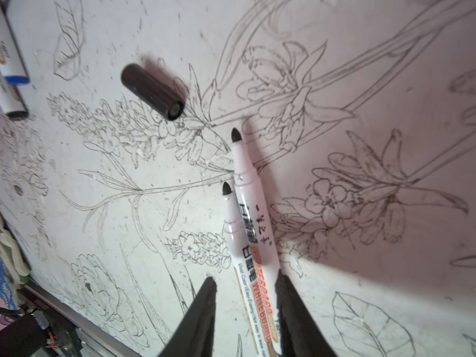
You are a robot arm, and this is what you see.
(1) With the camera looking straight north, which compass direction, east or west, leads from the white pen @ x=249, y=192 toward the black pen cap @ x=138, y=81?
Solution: West
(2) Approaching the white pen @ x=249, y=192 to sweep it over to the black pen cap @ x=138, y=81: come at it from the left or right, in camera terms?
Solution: Right
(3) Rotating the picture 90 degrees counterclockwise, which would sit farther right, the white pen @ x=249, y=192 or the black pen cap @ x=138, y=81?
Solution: The white pen
